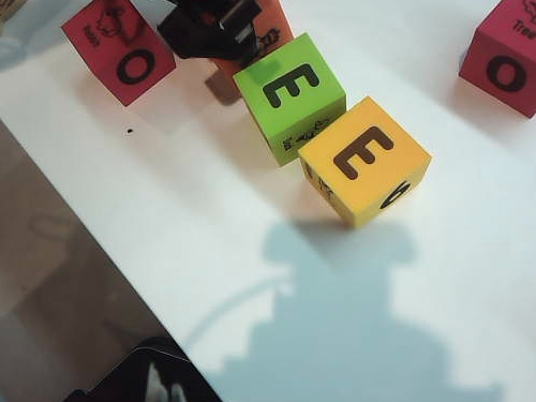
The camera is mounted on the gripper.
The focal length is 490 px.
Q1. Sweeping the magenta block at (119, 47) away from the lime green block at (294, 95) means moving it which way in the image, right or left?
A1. Left.

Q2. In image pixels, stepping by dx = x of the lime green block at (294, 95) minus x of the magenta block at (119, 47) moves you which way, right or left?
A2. Right.

